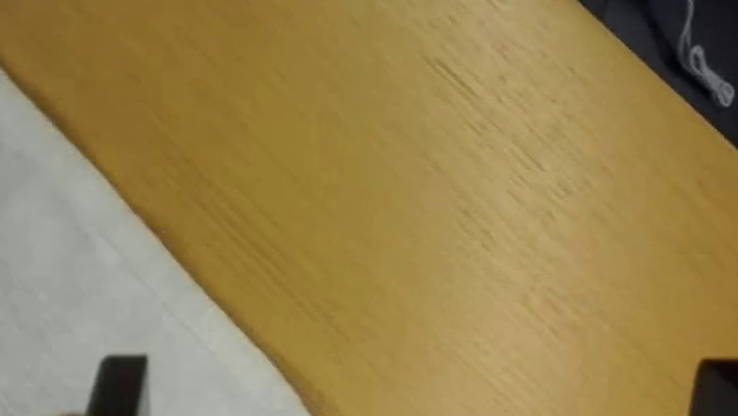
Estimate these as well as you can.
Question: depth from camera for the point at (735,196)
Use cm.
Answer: 38.8

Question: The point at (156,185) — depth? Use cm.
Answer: 35.2

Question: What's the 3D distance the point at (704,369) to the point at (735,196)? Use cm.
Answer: 23.6

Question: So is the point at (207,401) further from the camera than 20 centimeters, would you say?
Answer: yes

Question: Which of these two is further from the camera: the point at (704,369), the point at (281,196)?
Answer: point at (281,196)

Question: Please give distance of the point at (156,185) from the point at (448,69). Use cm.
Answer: 11.2

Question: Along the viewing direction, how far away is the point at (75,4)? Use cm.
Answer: 34.7

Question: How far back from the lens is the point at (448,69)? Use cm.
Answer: 37.0

